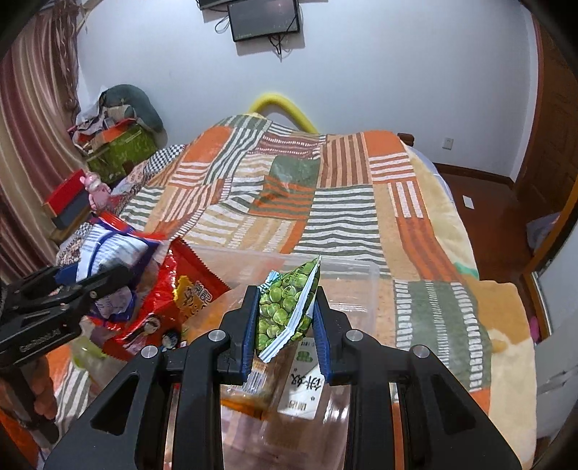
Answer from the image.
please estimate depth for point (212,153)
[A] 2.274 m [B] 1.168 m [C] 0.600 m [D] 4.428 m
C
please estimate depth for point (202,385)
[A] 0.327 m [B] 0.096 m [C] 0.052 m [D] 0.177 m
C
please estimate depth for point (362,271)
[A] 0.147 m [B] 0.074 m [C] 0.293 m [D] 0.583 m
A
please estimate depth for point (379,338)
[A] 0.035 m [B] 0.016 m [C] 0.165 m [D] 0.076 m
C
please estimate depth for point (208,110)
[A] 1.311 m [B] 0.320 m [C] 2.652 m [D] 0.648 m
A
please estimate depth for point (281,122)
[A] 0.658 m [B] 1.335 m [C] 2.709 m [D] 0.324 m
B
